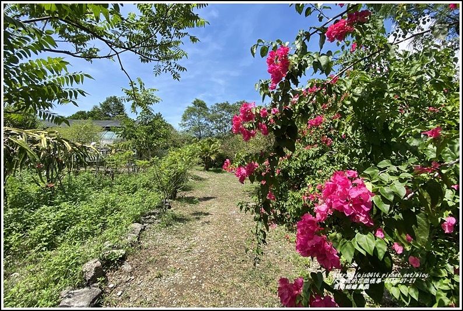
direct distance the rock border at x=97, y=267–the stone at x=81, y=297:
0.42 m
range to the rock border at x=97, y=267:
2.62 m
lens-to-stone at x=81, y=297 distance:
2.21 m
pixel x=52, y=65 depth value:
1.59 m
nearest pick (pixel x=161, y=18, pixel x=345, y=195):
pixel x=345, y=195
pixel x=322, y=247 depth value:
1.19 m
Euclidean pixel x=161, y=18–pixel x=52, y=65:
1.03 m
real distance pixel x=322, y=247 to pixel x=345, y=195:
0.28 m
